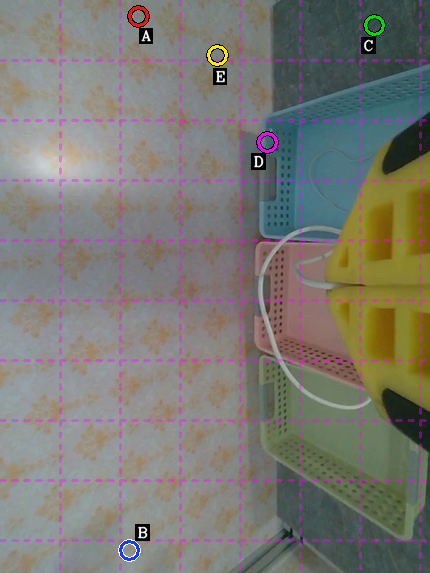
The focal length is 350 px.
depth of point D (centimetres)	61.0
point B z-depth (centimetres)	59.9
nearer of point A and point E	point A
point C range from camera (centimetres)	51.6
